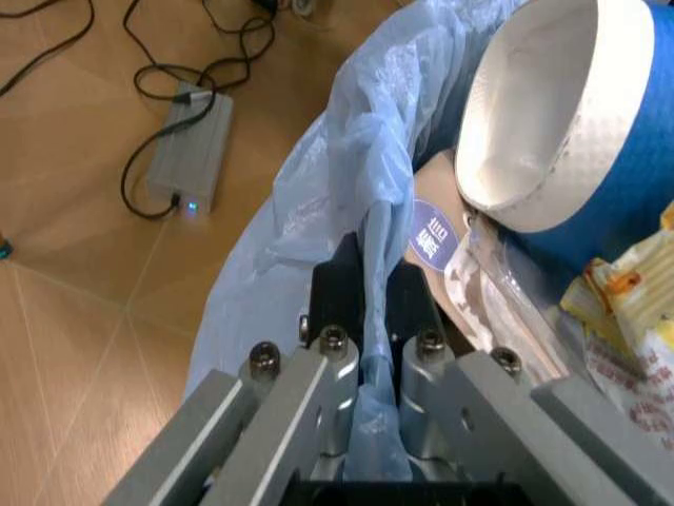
<question>Of the surface at [153, 400] and the surface at [67, 30], which one is farther from the camera?</question>
<answer>the surface at [67, 30]</answer>
<question>Is the surface at [120, 402] in front of the surface at [301, 67], as seen from the camera?</question>
<answer>yes</answer>
<question>Given 300 mm, is the surface at [137, 359] nearer the camera than that?</question>
<answer>no</answer>
<question>What's the depth to the surface at [108, 151]? (Unit: mm) A rough figure will do.</question>
<answer>roughly 756 mm</answer>
<question>Distance of the surface at [17, 170] from the lens? (Unit: mm) A rough figure will do.</question>
<answer>roughly 681 mm</answer>
